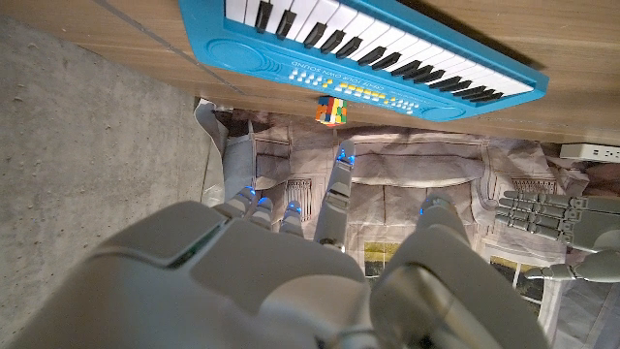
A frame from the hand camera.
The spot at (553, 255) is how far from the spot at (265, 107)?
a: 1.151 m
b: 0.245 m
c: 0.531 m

a

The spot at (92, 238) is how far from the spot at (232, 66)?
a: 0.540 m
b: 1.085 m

a

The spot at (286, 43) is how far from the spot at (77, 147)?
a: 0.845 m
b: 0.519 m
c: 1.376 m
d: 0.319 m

b

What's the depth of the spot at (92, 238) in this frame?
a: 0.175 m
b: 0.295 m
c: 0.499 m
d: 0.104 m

c

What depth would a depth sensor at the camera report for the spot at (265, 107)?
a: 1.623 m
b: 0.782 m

b

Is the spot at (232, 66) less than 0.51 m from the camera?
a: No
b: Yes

b

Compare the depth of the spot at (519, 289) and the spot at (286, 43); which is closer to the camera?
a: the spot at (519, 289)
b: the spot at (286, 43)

b

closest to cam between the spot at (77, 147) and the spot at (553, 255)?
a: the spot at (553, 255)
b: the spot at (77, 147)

b

